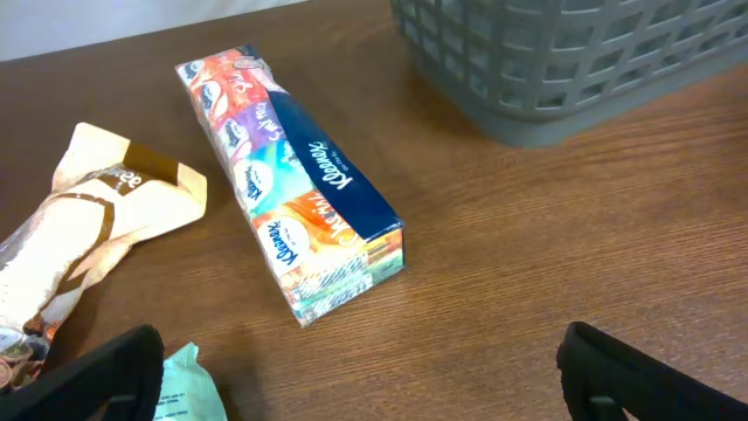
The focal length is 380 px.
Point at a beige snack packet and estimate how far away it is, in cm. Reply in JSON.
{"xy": [125, 197], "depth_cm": 27.0}
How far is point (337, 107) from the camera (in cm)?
36.8
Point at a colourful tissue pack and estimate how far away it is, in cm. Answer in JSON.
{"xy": [325, 223], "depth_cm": 20.7}
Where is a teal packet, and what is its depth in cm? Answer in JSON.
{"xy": [191, 402], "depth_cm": 17.8}
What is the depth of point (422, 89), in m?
0.372
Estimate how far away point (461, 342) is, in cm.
21.3
